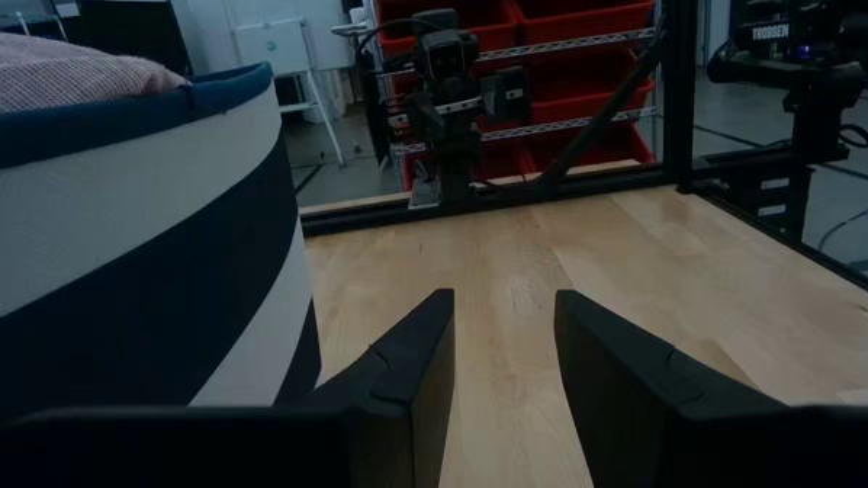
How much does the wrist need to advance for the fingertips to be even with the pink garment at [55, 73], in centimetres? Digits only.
2.0
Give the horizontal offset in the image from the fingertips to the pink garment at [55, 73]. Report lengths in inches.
left: 4.3
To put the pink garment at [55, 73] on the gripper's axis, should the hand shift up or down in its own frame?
up
